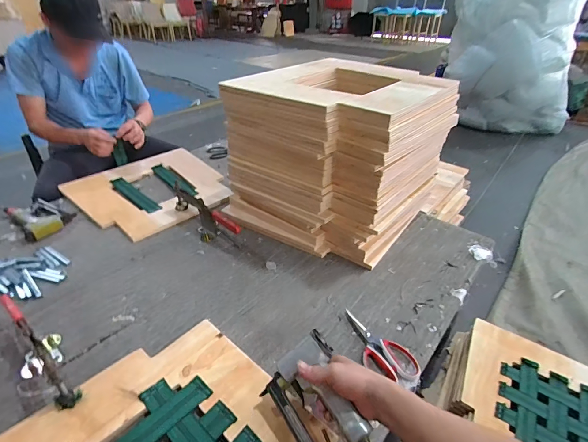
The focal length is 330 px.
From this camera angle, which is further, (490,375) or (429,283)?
(490,375)

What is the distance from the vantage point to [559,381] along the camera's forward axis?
967 millimetres

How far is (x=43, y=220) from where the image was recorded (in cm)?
95.3

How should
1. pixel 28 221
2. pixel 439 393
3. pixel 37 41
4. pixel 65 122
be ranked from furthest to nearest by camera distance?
pixel 65 122 > pixel 37 41 > pixel 439 393 > pixel 28 221

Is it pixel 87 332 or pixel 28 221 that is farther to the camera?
pixel 28 221

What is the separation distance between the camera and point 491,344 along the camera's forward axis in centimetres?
106.6

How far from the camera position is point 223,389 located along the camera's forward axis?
0.588 m

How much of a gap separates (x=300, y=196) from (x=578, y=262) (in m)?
1.626

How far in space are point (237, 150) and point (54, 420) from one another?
27.41 inches

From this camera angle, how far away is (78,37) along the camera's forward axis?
115.6 cm

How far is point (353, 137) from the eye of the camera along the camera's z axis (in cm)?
73.0

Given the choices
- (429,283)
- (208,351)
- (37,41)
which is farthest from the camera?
(37,41)

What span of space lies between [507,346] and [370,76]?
944 mm

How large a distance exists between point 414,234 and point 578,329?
0.891m

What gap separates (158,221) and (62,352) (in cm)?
44.8

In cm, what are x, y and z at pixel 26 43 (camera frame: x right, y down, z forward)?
(-97.5, -64.5, 120.4)

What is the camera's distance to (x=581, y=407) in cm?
90.6

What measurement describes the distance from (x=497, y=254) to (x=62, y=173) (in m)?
2.078

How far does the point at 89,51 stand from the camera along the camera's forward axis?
3.928 feet

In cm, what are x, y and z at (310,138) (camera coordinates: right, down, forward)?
(3.7, -19.0, 75.8)

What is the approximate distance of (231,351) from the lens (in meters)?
0.651

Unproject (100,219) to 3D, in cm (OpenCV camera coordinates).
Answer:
(-59.8, -0.3, 102.1)

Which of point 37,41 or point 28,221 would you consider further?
point 37,41
